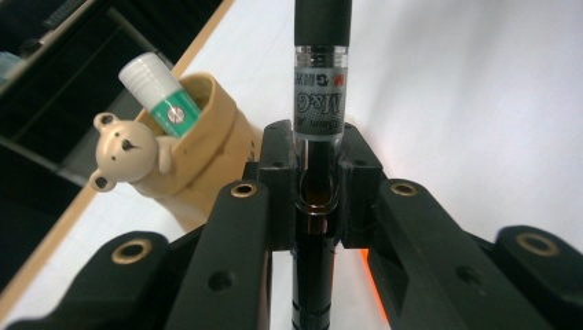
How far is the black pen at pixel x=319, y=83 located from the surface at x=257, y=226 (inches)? Looks like 1.7 inches.
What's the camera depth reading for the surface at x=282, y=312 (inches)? Estimated at 6.1 inches.
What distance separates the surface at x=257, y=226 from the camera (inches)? Estimated at 2.6 inches.
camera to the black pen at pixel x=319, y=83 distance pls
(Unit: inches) Close to 3.3 inches.
